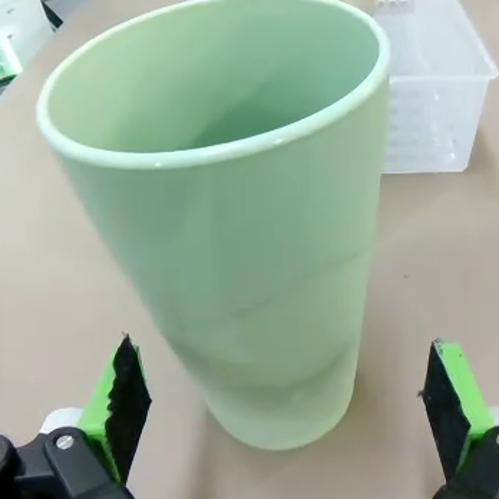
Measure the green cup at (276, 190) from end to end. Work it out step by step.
Real size: about 11.6 cm
Opposite edges: (166, 9), (360, 328)
Size in pixels = sqrt((360 - 166)^2 + (328 - 9)^2) = 373 px
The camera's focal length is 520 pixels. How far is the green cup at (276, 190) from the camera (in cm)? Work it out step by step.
Depth = focal length * real size / size in pixels = 520 * 11.6 / 373 = 16.2 cm
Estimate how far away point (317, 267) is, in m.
0.120
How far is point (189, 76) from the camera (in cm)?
15.7
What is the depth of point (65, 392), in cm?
23.0
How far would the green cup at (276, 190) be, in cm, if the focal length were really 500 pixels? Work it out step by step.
Depth = focal length * real size / size in pixels = 500 * 11.6 / 373 = 15.5 cm
